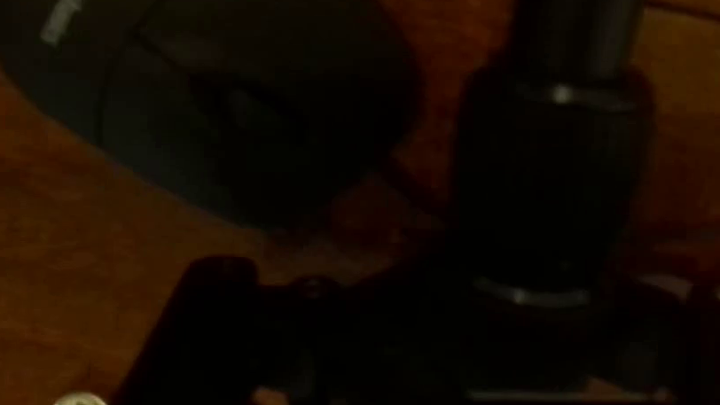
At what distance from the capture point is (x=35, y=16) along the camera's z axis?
103 millimetres

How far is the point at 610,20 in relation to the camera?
10.2 cm

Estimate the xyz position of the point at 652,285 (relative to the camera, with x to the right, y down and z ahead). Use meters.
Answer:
(0.055, 0.016, 0.124)

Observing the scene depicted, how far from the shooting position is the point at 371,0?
0.111 meters

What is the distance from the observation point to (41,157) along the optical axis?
0.151 m

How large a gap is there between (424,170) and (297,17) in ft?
0.165

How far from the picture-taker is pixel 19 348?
0.581ft

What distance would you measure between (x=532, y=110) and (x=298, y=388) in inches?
2.26

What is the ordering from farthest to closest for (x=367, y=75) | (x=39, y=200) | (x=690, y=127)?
1. (x=39, y=200)
2. (x=690, y=127)
3. (x=367, y=75)

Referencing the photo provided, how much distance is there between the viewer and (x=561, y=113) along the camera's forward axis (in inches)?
4.12

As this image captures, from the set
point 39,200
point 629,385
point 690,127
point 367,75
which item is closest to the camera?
point 629,385

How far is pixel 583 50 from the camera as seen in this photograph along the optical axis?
0.104 m

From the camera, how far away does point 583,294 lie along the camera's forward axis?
0.120 meters

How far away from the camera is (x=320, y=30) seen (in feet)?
0.347

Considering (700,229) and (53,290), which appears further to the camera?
(53,290)

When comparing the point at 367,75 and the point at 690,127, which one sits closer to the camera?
the point at 367,75

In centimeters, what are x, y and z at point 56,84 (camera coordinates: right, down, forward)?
(-5.2, -2.0, 11.0)

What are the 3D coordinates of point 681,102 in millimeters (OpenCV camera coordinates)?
(64, -20, 131)

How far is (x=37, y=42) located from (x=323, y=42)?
1.84 inches

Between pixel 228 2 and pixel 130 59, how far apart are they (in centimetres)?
1.9

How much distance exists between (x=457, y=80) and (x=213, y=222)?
0.217ft
